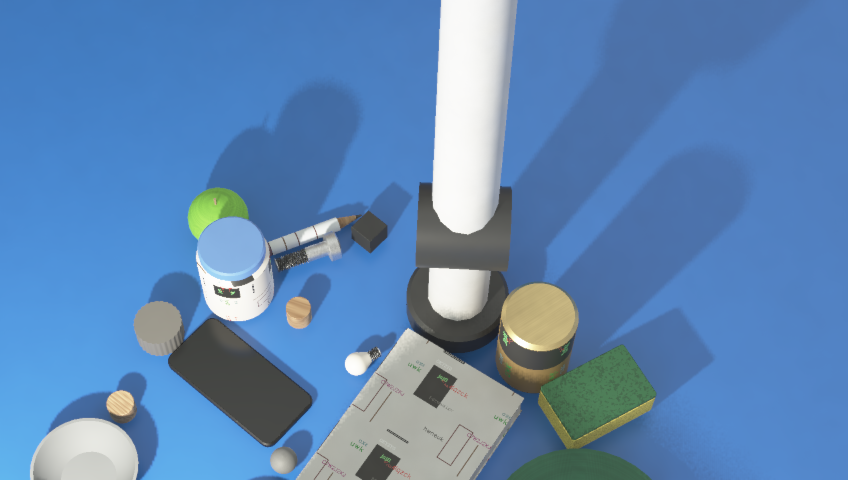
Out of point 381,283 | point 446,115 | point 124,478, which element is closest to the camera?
point 446,115

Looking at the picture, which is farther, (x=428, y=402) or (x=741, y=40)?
(x=741, y=40)

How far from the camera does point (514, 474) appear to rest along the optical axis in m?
1.56

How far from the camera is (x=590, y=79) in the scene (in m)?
1.81

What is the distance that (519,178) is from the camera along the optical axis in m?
1.74

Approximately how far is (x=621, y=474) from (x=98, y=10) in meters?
0.79

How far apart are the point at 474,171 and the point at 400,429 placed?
29.9 cm

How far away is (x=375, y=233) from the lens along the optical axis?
5.503 ft

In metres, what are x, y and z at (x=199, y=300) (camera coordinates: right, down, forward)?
(-0.231, 0.062, 1.667)

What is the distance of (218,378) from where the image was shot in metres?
1.62

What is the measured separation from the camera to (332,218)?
67.02 inches

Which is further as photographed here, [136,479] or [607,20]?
[607,20]

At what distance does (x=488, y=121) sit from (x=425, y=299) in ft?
1.04

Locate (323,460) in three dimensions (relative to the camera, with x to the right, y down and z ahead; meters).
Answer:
(-0.096, 0.212, 1.552)

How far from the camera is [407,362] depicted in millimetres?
1603

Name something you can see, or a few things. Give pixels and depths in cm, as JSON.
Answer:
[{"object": "bolt", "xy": [312, 253], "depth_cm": 167.1}, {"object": "can", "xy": [535, 335], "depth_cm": 153.3}]

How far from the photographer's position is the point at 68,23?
1830mm

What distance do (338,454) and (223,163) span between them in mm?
371
